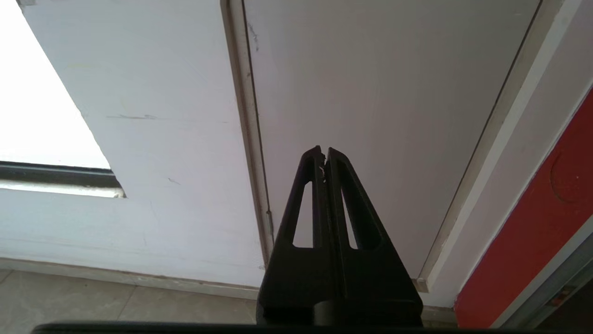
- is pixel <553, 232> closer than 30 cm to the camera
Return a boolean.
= False
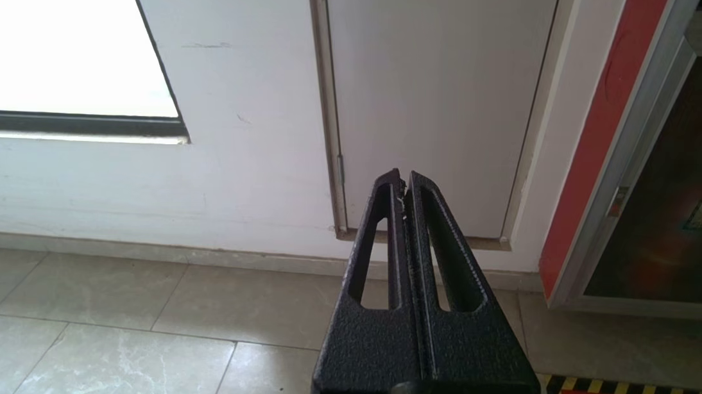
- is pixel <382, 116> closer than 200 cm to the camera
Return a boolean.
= True
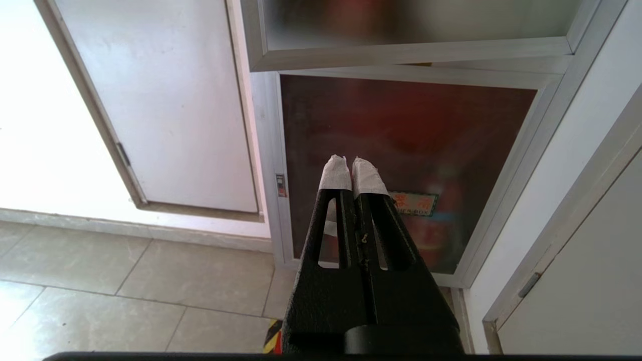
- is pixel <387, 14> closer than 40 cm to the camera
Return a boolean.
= False
